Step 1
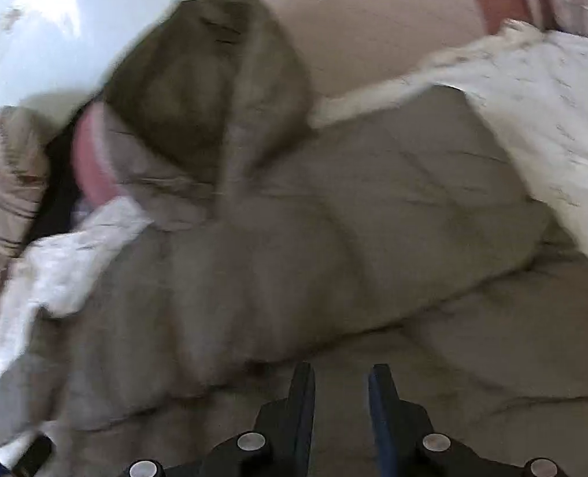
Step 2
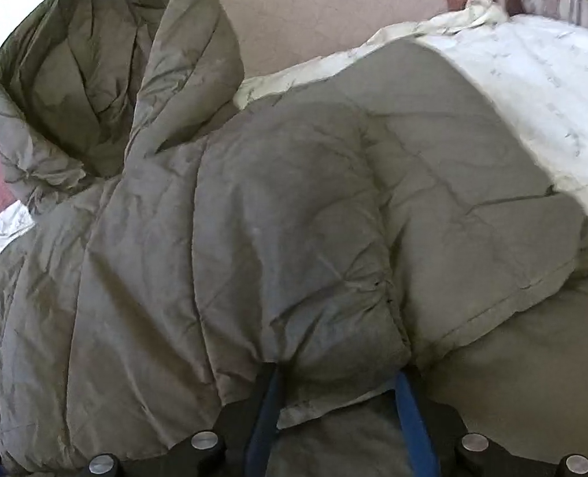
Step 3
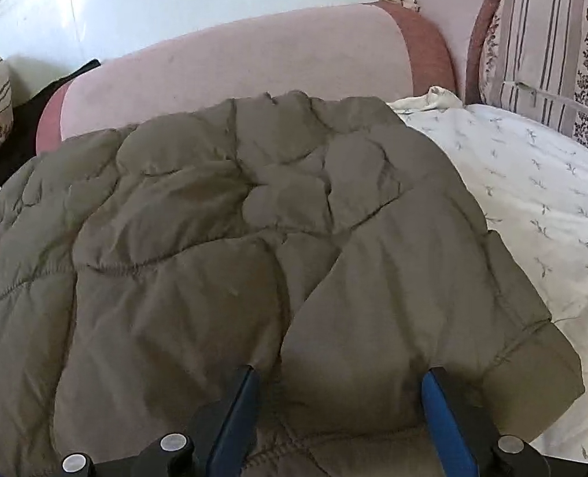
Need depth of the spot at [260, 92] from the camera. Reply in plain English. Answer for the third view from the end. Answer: 370 millimeters, roughly.
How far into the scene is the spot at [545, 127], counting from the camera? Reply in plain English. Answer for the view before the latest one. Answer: I'd say 195 millimeters.
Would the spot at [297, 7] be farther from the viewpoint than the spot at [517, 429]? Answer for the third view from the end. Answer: Yes
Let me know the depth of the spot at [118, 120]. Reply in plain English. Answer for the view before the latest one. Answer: Approximately 339 millimeters.
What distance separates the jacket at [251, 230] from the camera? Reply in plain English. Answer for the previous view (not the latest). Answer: Looks like 130 millimeters.
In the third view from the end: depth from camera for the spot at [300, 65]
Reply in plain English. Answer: Roughly 367 millimeters from the viewpoint.
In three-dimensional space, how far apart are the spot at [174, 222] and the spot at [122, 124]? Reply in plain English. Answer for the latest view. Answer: Around 476 millimeters, point to point.
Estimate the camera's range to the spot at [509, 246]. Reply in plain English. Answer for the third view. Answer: I'd say 248 millimeters.
